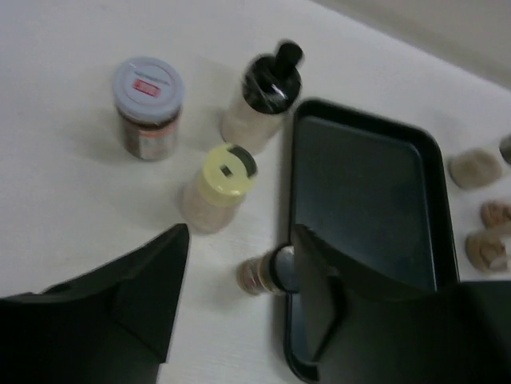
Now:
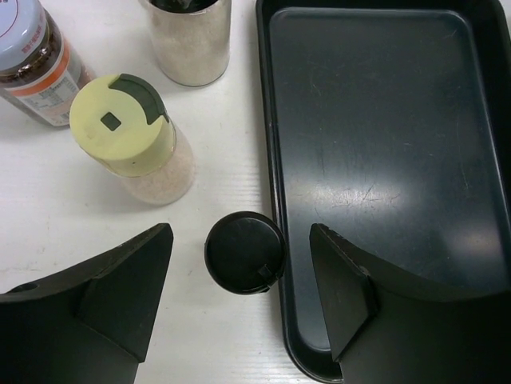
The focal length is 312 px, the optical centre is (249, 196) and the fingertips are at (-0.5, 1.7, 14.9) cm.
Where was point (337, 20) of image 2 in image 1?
[342, 133]
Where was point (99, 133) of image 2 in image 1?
[217, 175]
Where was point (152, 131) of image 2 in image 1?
[247, 183]
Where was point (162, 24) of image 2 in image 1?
[242, 112]
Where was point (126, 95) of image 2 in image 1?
[237, 159]
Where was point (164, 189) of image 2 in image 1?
[218, 221]
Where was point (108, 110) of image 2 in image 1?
[225, 164]
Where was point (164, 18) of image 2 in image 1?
[247, 109]
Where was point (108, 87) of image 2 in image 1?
[227, 151]
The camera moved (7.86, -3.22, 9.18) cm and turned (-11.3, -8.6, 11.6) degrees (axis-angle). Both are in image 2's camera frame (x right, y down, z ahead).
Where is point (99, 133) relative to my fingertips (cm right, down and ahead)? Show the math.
Match in image 1: (217, 175)
Lens distortion: small
Corrected for the turn = (217, 175) rotated by (11.3, 8.6, -11.6) degrees = (253, 114)
Disparity in x = 253 - 99 = 154 px
Pixels from centre = 253 - 249 = 4 px
Depth = (focal length * move right - pixels from centre * move ahead) / disparity = (312 * 7.86 - 4 * 9.18) / 154 = (2452.32 - 36.72) / 154 = 2415.6 / 154 = 15.7 cm
Right of the camera = (x - centre x) * depth / focal length = (99 - 249) * 15.7 / 312 = -7.5 cm
Down from the camera = (y - centre y) * depth / focal length = (133 - 196) * 15.7 / 312 = -3.2 cm
Offset = (right, down, depth) - fingertips = (-7.5, -3.2, 15.7) - (-0.5, 1.7, 14.9) = (-7.0, -4.9, 0.8) cm
Between the fingers? no
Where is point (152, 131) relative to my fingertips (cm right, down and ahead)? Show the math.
Match in image 1: (247, 183)
Lens distortion: small
Corrected for the turn = (247, 183) rotated by (11.3, 8.6, -11.6) degrees = (285, 116)
Disparity in x = 285 - 152 = 133 px
Pixels from centre = 285 - 249 = 36 px
Depth = (focal length * move right - pixels from centre * move ahead) / disparity = (312 * 7.86 - 36 * 9.18) / 133 = (2452.32 - 330.48) / 133 = 2121.84 / 133 = 16.0 cm
Right of the camera = (x - centre x) * depth / focal length = (152 - 249) * 16.0 / 312 = -5.0 cm
Down from the camera = (y - centre y) * depth / focal length = (131 - 196) * 16.0 / 312 = -3.3 cm
Offset = (right, down, depth) - fingertips = (-5.0, -3.3, 16.0) - (-0.5, 1.7, 14.9) = (-4.5, -5.0, 1.1) cm
Between the fingers? no
